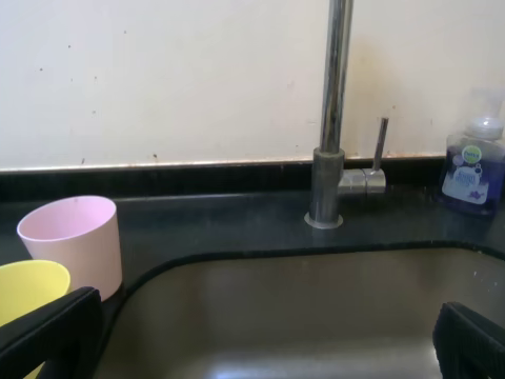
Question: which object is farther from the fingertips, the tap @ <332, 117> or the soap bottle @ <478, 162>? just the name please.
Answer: the soap bottle

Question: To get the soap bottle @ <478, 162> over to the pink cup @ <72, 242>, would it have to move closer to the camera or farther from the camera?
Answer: closer

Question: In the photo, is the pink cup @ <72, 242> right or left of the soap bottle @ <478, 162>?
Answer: left

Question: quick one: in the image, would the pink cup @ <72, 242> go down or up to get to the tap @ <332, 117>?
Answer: up

